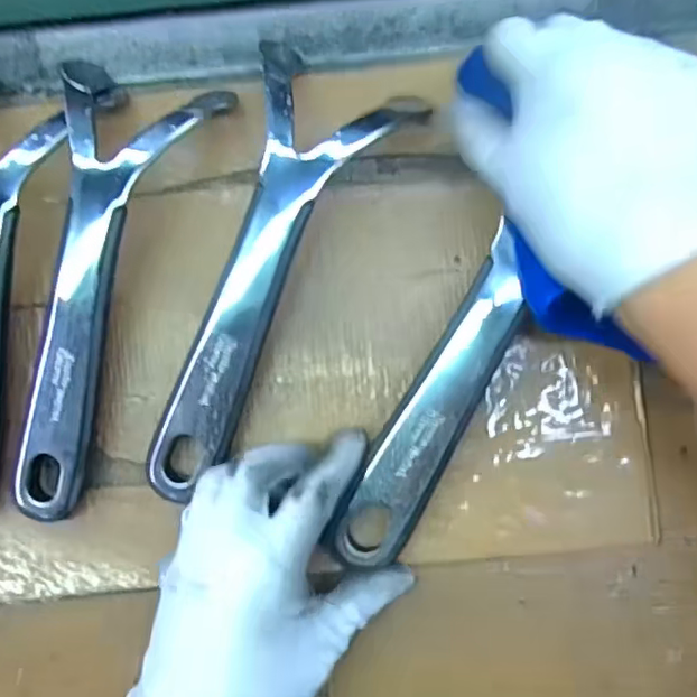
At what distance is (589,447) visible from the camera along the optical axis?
12.14 inches

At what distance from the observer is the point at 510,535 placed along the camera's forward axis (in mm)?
311

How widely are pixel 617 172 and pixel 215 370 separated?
186mm

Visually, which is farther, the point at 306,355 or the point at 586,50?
the point at 306,355

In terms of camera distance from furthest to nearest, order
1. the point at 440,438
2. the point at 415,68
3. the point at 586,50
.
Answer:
the point at 415,68, the point at 440,438, the point at 586,50

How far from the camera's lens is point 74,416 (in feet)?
1.021

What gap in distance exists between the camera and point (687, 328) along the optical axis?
0.233 metres

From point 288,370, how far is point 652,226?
171mm

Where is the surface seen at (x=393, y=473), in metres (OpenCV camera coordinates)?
(0.020, 0.056, 0.298)

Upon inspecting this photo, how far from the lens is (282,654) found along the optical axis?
0.869ft

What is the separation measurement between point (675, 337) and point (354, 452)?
138 millimetres

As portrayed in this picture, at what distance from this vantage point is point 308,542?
278 millimetres

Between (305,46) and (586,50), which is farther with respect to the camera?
(305,46)

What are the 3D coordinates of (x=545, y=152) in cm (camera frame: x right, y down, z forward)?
(7.4, -7.3, 25.0)

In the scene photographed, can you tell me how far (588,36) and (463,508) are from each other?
0.205 meters

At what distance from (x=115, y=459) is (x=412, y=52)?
25.0 cm

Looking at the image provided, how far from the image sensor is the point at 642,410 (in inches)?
12.15

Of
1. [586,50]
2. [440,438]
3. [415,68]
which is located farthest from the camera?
[415,68]

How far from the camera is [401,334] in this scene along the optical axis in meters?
0.322

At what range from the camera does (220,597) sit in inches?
10.26

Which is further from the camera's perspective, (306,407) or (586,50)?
(306,407)

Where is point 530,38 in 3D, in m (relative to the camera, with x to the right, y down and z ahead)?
(0.070, -0.119, 0.256)

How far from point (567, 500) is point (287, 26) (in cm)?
27.0
